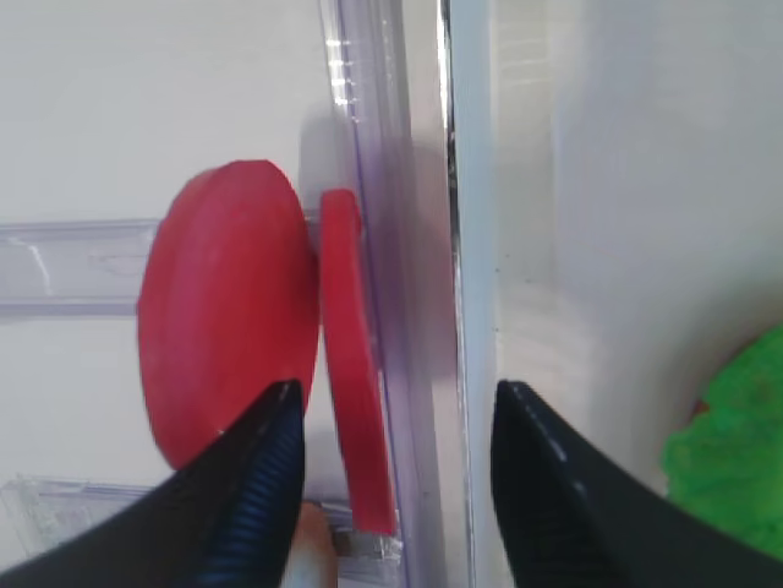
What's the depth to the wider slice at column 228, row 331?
The depth is 12.8 centimetres.
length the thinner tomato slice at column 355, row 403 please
It measures roughly 7.7 centimetres.
